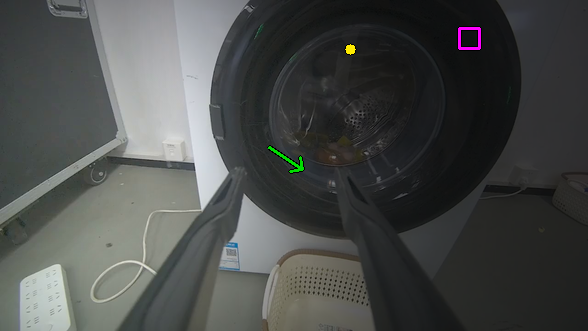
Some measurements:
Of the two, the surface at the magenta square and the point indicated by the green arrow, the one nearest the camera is the surface at the magenta square.
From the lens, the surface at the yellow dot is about 14.4 inches away.
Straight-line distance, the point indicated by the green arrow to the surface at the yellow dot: 9.5 inches.
